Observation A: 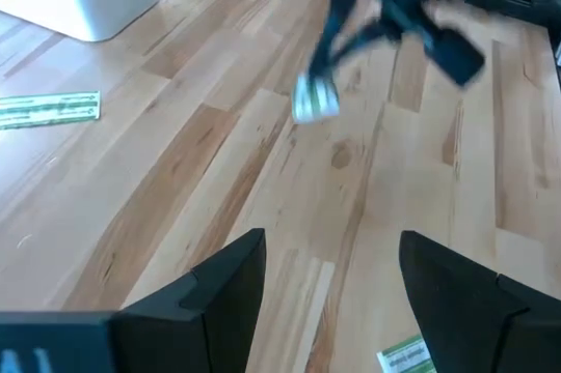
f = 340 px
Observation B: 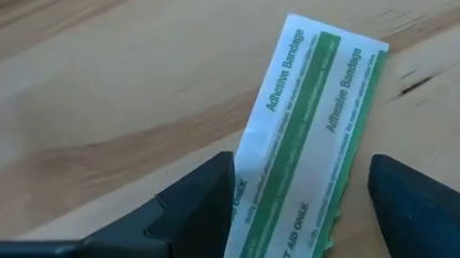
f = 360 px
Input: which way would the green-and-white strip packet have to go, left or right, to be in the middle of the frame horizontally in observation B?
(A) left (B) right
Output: (A) left
